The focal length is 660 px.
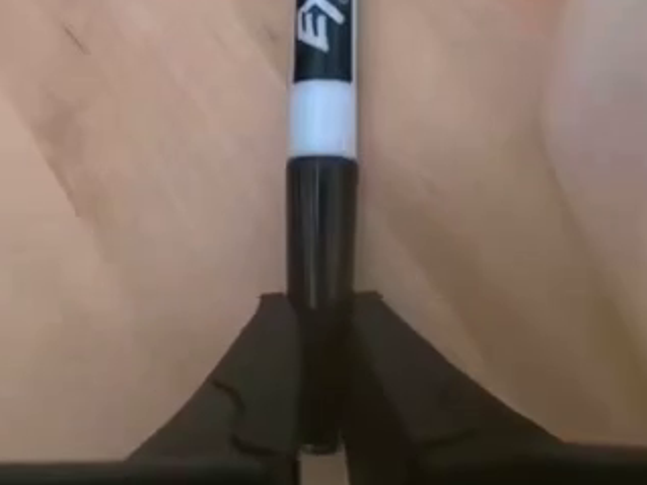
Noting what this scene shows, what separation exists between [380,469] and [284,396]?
1.4cm

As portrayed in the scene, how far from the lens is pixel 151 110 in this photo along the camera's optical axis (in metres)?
0.109

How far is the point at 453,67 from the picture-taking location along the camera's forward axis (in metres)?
0.103

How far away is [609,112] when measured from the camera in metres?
0.100

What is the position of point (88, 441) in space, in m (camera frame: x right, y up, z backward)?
(-0.040, -0.034, -0.109)

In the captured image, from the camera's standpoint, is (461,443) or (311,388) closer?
(461,443)

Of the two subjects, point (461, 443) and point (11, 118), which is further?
point (11, 118)

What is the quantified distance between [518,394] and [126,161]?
7.2 cm

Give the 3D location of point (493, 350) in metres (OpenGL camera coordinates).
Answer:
(0.025, -0.016, -0.101)

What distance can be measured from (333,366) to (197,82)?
0.052 m

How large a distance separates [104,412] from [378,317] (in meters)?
0.050

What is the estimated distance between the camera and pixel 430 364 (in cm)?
8.2

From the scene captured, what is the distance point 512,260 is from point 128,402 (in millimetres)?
66

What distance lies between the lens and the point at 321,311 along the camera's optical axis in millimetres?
96

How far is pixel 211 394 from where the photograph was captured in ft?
0.229

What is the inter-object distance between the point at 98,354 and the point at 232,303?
25 mm

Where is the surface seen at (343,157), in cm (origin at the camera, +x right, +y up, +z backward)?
(0.3, 1.3, -9.9)

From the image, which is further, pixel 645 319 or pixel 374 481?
pixel 645 319

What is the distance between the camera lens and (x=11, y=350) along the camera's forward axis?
112mm

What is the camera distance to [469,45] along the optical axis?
0.103 metres

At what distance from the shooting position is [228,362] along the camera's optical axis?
3.10 inches
